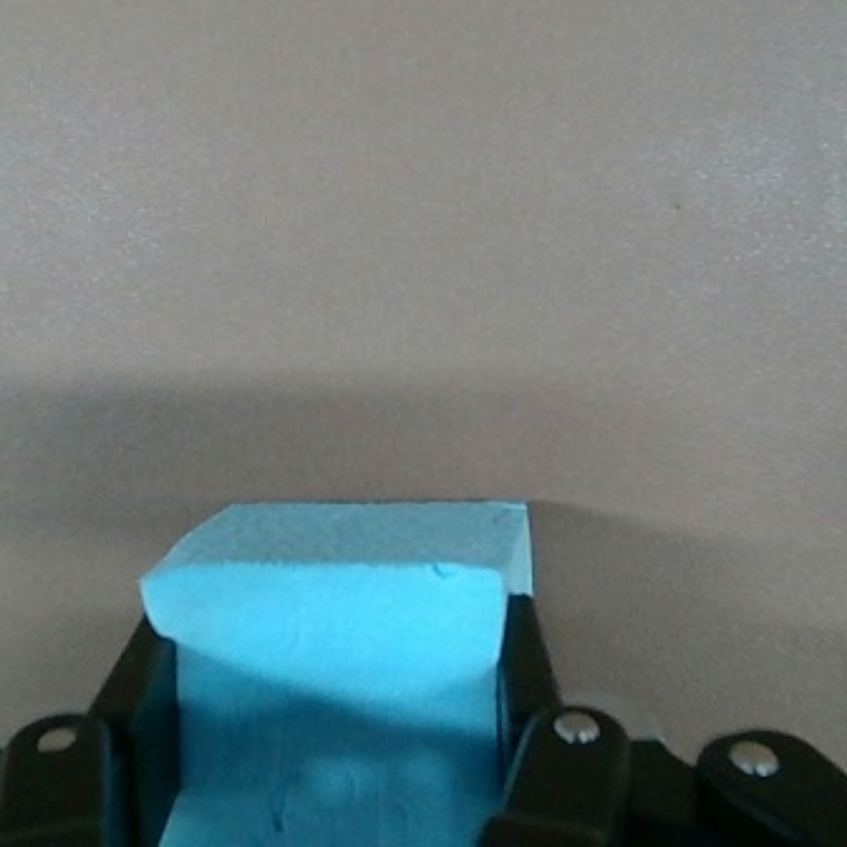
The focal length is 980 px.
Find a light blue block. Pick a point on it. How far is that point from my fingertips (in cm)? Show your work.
Where the fingertips would meet: at (342, 641), depth ~ 16.4 cm
Light blue block: at (336, 628), depth ~ 13.4 cm
Forward = object depth - fingertip depth = 13.4 - 16.4 = -3.0 cm
Right of the fingertips ~ 0.1 cm
Down from the fingertips ~ -1.3 cm
Total distance = sqrt(forward**2 + right**2 + down**2) = sqrt((-3.0)**2 + 0.1**2 + (-1.3)**2) = 3.3 cm
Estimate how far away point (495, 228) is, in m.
0.198
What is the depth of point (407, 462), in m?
0.199
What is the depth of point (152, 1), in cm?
21.3
